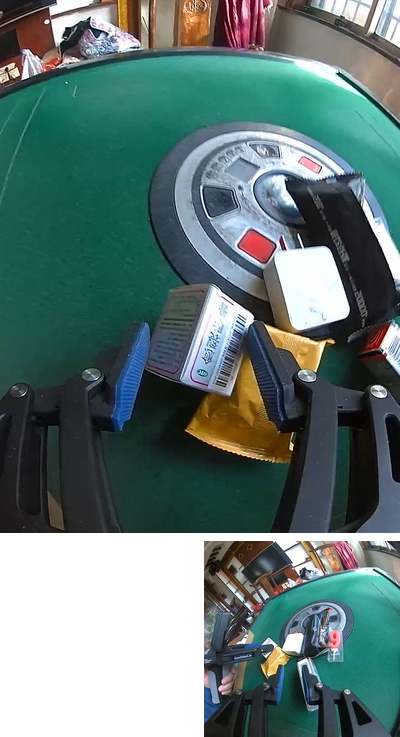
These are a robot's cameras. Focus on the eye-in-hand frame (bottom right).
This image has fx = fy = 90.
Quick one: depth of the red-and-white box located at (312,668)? 15.2 centimeters.
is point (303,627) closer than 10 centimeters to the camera no
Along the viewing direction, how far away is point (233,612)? Approximately 265.5 centimeters.
